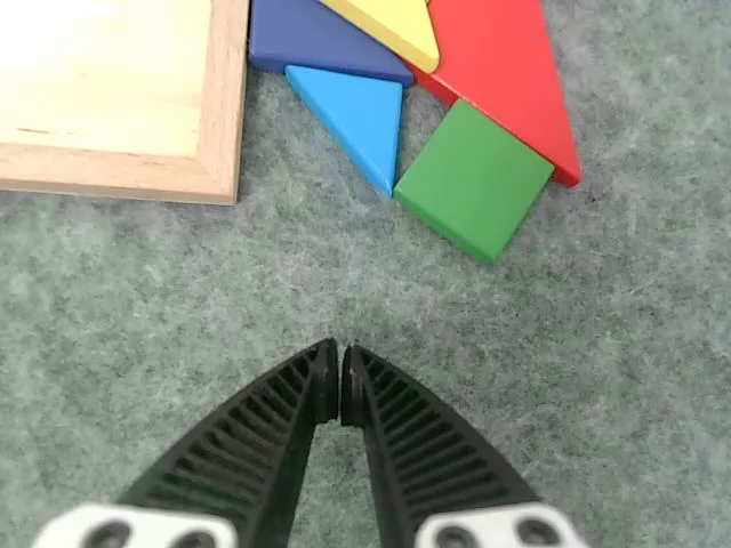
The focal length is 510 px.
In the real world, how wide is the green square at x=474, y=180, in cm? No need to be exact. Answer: Probably around 3 cm.
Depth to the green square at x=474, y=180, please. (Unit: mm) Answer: Roughly 144 mm from the viewpoint.
